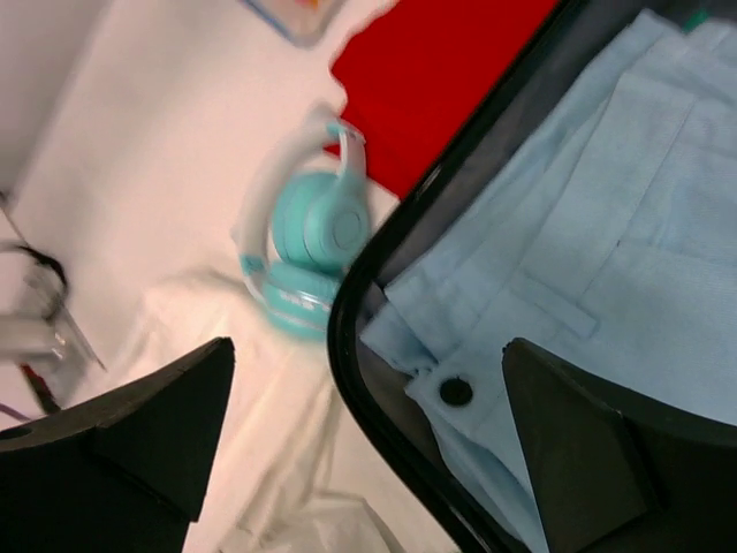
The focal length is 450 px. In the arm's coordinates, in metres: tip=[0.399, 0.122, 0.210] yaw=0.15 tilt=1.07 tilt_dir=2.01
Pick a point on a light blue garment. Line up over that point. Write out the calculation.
Light blue garment: pixel (594, 252)
Going straight down, the gripper lands at: (476, 347)
Error right in the image ≈ 0.067 m
Error up in the image ≈ 0.050 m
Image right, in the arm's axes = (cos(yaw), sin(yaw)) = (cos(0.15), sin(0.15)) = (0.989, 0.149)
Image up, in the arm's axes = (-sin(yaw), cos(yaw)) = (-0.149, 0.989)
Move = error right × image right + error up × image up = 0.067 × (0.989, 0.149) + 0.050 × (-0.149, 0.989) = (0.059, 0.059) m
Goal = tip + move = (0.399, 0.122) + (0.059, 0.059) = (0.458, 0.181) m
Distance to move = √(0.059² + 0.059²) = 0.083 m
Already lined up (within 0.02 m)? 0.083 ≥ 0.02, so no
